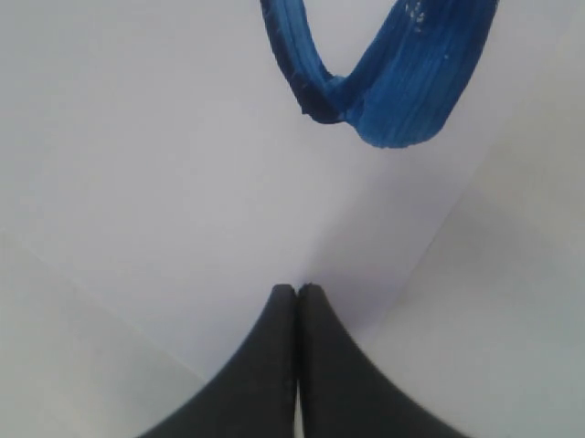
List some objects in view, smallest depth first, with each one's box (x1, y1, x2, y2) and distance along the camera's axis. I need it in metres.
blue painted strip: [261, 0, 498, 148], 0.142 m
white paper sheet: [0, 0, 579, 377], 0.145 m

